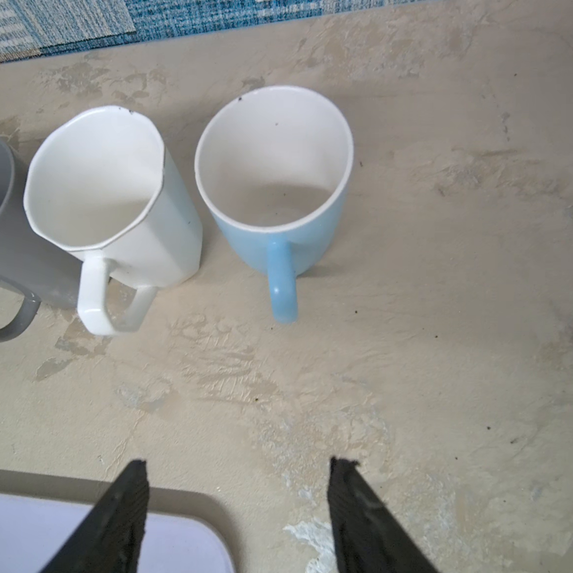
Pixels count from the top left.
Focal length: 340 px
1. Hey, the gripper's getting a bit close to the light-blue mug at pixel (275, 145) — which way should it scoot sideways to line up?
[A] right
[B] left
[A] right
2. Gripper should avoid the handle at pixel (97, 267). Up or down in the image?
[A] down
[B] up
[A] down
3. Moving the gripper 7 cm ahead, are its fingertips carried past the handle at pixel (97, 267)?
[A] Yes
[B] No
[B] No
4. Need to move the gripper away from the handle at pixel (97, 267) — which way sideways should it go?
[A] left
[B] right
[B] right
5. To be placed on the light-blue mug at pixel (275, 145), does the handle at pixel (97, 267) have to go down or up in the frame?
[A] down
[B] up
[B] up
